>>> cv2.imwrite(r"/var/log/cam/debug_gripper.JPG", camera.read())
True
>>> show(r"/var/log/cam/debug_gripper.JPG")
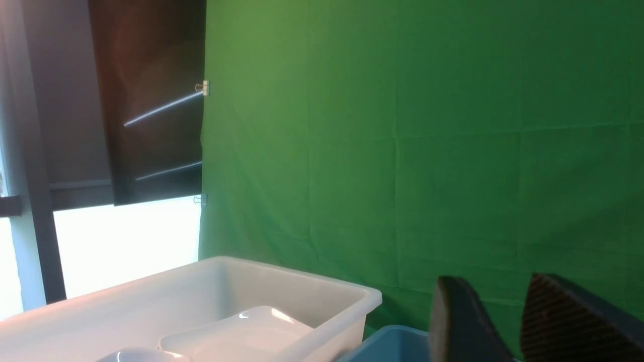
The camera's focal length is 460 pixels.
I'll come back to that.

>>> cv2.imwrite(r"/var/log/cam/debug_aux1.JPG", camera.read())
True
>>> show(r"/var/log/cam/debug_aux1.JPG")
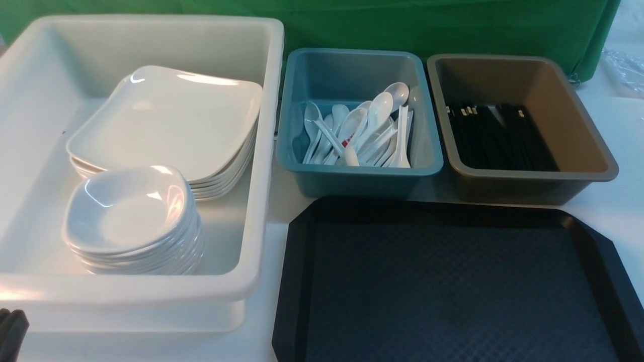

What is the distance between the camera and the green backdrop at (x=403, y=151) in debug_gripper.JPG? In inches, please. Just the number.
30.3
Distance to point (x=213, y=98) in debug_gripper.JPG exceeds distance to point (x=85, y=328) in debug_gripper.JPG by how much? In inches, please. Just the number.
11.6
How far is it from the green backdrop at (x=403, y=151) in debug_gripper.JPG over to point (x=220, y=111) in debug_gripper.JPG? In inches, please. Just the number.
17.9
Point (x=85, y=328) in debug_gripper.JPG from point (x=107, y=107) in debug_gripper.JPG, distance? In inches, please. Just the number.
20.6
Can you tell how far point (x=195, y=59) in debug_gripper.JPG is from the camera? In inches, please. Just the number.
41.8
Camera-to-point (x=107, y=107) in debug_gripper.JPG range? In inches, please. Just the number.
41.0
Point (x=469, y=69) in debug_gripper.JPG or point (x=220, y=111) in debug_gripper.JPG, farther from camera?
point (x=220, y=111) in debug_gripper.JPG
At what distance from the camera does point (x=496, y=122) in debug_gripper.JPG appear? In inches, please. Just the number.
26.8
